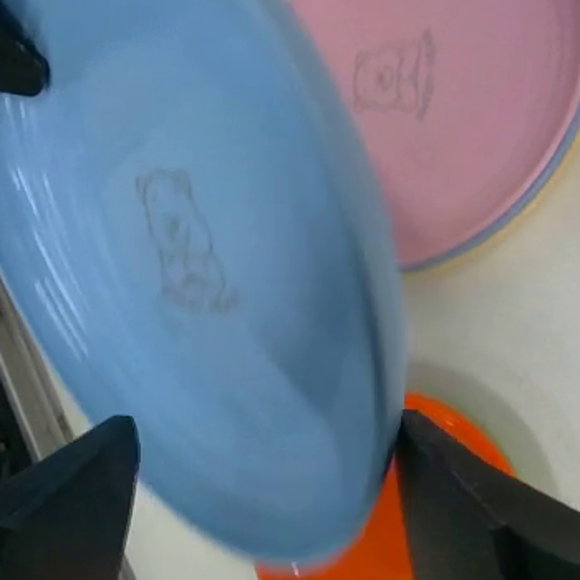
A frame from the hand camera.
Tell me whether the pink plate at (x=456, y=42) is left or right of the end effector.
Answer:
right
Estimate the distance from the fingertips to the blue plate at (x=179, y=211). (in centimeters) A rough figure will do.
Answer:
~8 centimetres
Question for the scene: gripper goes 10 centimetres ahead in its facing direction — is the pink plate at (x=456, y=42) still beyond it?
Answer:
yes
